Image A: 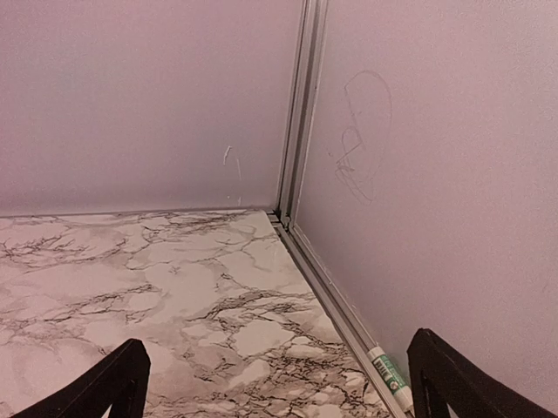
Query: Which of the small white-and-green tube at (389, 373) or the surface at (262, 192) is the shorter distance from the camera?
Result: It looks like the small white-and-green tube at (389, 373) is nearer.
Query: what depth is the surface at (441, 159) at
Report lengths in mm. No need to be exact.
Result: 233 mm.
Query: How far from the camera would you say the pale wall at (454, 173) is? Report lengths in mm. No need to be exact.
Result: I'd say 220 mm.
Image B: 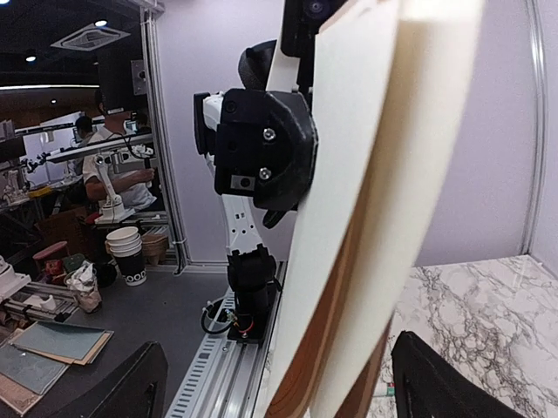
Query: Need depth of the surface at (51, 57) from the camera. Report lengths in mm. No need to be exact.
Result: It's about 3312 mm away.
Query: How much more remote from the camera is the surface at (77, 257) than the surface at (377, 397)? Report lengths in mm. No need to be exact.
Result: My estimate is 1900 mm.
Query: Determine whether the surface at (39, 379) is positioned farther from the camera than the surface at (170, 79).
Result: no
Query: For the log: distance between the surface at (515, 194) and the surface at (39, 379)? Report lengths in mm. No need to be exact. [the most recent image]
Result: It's about 1209 mm.
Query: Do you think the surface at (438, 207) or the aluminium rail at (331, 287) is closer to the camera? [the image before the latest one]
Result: The closer one is the surface at (438, 207).
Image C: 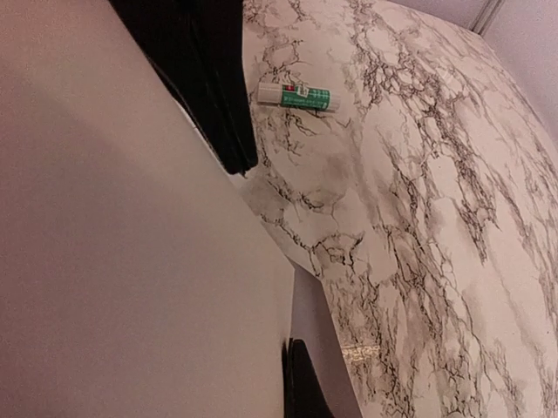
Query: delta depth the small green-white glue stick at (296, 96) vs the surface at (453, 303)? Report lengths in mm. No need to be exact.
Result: 63 mm.
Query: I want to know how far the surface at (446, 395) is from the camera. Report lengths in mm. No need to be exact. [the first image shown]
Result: Around 67 mm.
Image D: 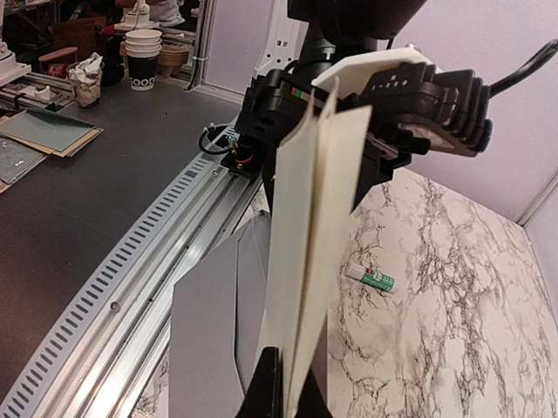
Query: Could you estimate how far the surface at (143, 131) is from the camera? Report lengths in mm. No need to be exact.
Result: Its depth is about 546 mm.
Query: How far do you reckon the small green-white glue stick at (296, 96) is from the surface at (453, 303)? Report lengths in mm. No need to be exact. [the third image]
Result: 238 mm
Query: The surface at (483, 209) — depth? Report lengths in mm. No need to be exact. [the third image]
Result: It's roughly 266 mm from the lens.
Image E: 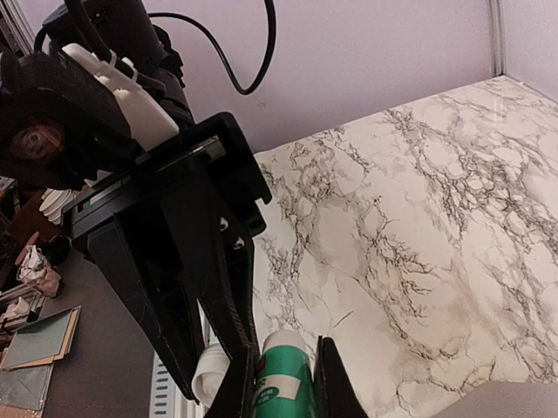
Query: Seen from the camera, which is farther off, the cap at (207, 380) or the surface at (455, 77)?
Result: The surface at (455, 77) is the more distant one.
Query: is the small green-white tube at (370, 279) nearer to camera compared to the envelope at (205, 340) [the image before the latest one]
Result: no
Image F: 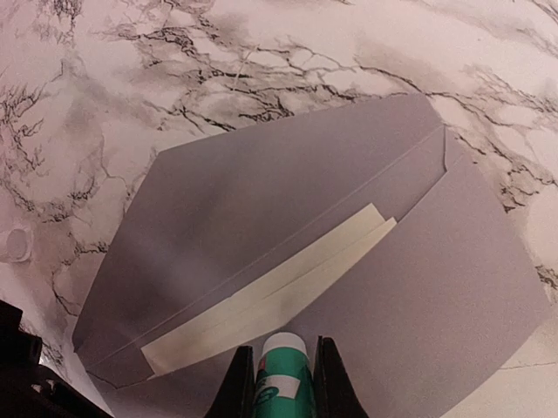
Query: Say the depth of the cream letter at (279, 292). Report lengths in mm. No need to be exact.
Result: 120 mm from the camera.
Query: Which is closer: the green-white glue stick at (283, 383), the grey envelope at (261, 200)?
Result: The green-white glue stick is closer to the camera.
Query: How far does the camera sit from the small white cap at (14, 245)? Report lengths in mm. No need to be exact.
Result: I'd estimate 145 mm.
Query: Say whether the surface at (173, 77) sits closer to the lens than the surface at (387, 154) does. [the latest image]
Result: no
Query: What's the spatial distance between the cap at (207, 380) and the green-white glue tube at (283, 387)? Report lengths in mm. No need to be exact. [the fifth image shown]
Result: roughly 40 mm
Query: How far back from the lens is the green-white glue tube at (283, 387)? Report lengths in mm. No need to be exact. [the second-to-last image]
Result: Looks like 68 mm.
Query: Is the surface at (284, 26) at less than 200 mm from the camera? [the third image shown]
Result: no
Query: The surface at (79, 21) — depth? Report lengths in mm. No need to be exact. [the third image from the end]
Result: 2012 mm or so.
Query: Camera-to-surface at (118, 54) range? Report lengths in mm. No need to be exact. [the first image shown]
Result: Approximately 365 mm.
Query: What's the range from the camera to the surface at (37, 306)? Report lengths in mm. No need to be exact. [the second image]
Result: About 586 mm from the camera.
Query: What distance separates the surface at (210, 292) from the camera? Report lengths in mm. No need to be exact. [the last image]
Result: Around 124 mm.
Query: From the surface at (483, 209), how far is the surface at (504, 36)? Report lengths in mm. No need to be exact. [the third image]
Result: I get 568 mm.
